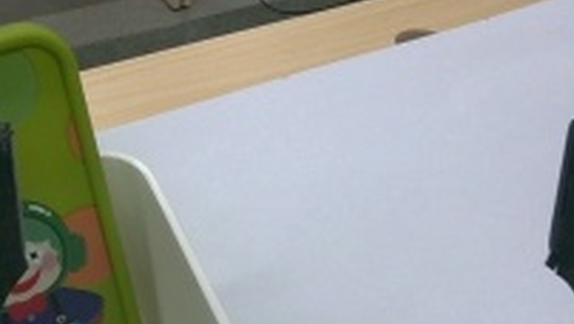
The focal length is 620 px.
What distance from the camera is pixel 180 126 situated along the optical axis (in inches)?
15.18

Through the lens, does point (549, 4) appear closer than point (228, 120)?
No

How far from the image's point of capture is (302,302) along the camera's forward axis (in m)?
0.300

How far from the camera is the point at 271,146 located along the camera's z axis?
380mm

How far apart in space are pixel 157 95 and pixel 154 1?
1513mm

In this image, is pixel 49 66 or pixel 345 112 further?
pixel 345 112

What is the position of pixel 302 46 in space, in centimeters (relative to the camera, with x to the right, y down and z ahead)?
(1.2, -9.6, 50.7)

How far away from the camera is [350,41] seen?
0.520m

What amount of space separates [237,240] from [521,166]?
0.184m

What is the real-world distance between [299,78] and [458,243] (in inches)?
6.48

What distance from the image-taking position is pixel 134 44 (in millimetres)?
1662

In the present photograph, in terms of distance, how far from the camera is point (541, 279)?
1.067ft

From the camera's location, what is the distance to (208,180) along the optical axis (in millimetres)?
353

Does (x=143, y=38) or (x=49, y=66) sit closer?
(x=49, y=66)

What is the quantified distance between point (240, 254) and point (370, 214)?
0.078 m

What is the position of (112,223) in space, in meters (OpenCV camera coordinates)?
(-0.063, 0.022, 0.221)

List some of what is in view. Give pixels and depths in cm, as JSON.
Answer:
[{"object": "green phone case", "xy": [63, 257], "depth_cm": 21.6}]

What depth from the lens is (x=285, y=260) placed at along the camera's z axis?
0.318 m
